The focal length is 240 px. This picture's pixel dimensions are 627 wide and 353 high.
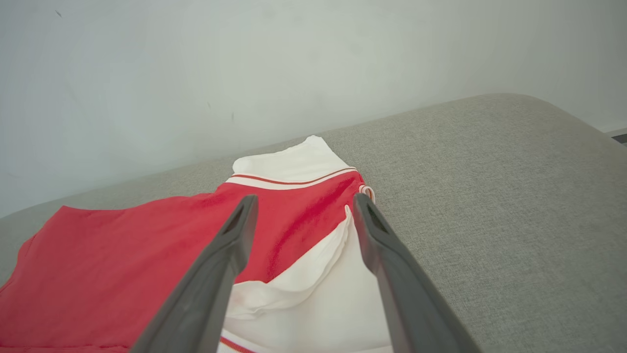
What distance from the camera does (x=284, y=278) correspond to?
19.4 cm

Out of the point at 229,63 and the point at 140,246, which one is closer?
the point at 140,246

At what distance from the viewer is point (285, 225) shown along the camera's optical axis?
22.3cm

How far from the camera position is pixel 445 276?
0.173 metres

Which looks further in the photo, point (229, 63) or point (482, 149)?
point (229, 63)

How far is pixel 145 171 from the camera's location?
1.857ft

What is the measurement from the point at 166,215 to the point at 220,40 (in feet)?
1.030

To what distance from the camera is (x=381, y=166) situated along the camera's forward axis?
0.900 ft

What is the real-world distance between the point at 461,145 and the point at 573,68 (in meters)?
0.472

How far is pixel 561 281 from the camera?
156 mm

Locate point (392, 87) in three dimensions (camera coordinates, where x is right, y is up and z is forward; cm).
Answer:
(15.9, 21.8, 47.9)

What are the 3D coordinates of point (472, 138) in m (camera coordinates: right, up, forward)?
(0.194, 0.070, 0.287)

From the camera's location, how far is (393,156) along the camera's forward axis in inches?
11.18

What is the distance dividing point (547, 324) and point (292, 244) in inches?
7.34

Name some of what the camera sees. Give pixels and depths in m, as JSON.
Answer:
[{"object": "garment", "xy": [146, 254], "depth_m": 0.247}]

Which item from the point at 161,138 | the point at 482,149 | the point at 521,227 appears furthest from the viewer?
the point at 161,138

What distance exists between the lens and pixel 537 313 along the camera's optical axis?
0.480 ft

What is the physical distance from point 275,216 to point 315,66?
1.097 feet
